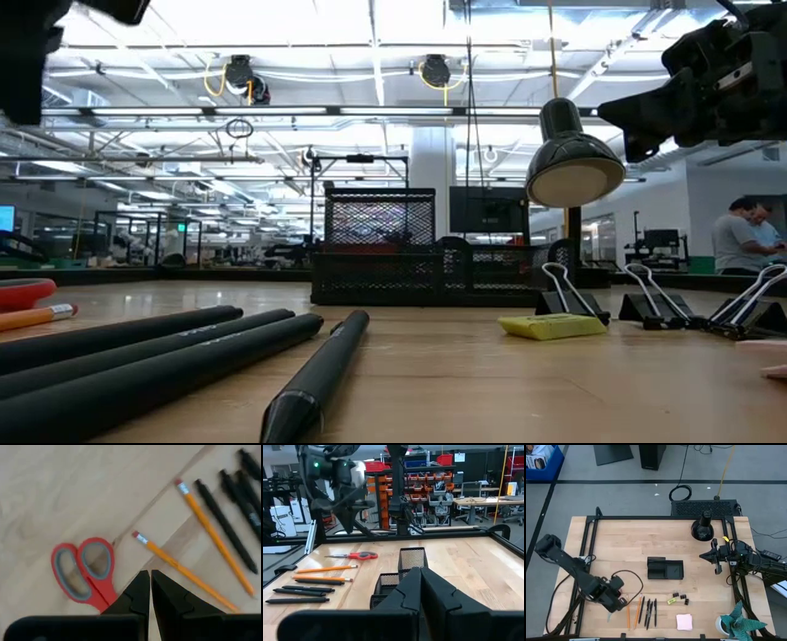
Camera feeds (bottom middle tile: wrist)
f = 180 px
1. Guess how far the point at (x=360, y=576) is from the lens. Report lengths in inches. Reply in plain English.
From where the picture was taken, the point at (x=360, y=576) is about 19.4 inches away.
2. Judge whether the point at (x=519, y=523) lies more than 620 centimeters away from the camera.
no
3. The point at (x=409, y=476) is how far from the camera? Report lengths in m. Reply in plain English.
The point at (x=409, y=476) appears at a camera distance of 2.216 meters.
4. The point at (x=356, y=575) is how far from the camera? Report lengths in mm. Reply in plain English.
The point at (x=356, y=575) lies at roughly 502 millimeters from the camera.
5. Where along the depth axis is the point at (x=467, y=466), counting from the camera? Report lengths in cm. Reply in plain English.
In camera coordinates, the point at (x=467, y=466) has a depth of 350.7 centimeters.
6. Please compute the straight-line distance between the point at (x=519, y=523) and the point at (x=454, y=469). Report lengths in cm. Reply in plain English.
The vector from the point at (x=519, y=523) to the point at (x=454, y=469) has a length of 237.1 centimeters.
